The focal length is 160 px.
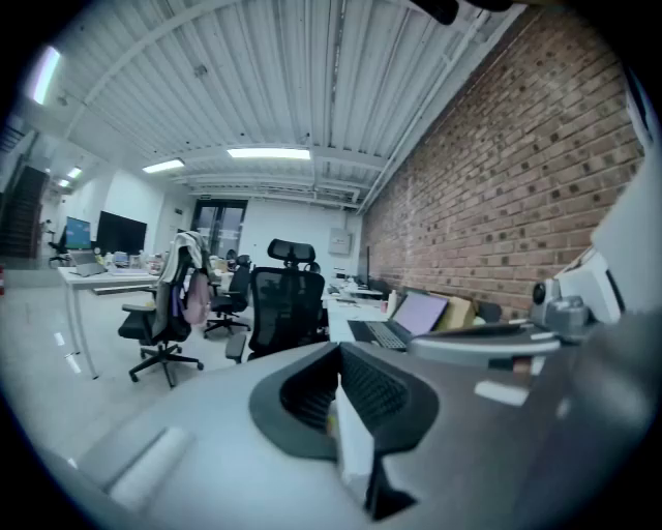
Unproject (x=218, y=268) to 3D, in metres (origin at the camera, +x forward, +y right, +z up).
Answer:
(2.320, -1.987, -0.069)

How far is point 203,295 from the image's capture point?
99.8cm

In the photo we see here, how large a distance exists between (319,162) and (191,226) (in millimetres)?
3700

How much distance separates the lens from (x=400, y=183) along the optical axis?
1.93m

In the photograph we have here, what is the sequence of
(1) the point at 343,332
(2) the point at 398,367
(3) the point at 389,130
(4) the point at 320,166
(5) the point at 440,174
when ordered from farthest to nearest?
(4) the point at 320,166 → (3) the point at 389,130 → (5) the point at 440,174 → (1) the point at 343,332 → (2) the point at 398,367

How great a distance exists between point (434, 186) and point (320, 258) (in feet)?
9.10

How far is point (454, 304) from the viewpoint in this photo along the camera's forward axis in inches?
24.01

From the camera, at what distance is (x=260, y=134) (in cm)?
175.6

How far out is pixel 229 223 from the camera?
3396 mm

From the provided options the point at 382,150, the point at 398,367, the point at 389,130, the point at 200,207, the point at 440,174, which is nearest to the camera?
the point at 398,367

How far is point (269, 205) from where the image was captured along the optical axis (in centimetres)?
354.2

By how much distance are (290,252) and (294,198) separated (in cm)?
276.5

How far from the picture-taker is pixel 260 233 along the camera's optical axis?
350.1cm

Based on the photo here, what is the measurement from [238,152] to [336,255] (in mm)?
2742

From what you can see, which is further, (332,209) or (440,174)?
(332,209)

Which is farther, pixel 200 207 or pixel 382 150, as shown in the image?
pixel 200 207

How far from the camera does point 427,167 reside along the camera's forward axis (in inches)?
52.95

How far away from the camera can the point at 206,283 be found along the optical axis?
102.8 cm

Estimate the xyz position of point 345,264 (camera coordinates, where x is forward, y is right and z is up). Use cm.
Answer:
(365.6, 26.0, 0.3)

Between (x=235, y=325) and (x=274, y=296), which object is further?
(x=235, y=325)

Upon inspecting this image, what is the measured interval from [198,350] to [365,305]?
183.7 centimetres

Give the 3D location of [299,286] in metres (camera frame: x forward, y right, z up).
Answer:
(1.010, -0.234, -0.143)

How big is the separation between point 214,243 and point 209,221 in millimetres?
640
